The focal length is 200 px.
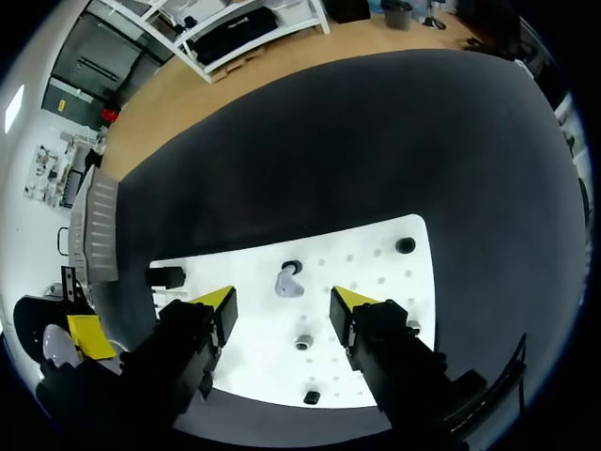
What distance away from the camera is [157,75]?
2.161 m

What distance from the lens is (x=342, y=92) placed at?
159mm

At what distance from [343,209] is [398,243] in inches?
1.92

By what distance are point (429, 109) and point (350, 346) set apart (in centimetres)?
19.4

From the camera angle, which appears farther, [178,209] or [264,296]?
[178,209]

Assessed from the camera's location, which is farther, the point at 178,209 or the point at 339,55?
the point at 339,55

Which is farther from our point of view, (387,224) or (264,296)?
(264,296)

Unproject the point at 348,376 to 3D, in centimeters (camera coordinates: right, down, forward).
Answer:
(4.7, 12.4, 11.5)

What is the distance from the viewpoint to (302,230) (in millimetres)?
154

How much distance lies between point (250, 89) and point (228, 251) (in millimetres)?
1479

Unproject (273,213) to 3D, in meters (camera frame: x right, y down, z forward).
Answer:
(-0.013, -0.004, 0.165)

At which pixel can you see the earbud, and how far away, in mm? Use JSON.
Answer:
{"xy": [287, 282], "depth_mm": 113}

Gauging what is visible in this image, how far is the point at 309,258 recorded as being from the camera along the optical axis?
14.2 centimetres

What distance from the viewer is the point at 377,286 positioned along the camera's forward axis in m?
0.122

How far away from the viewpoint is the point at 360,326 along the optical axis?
71 mm

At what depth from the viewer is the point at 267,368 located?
0.138m

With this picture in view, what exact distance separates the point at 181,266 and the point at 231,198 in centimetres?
9.2

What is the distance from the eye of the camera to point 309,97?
0.171 m
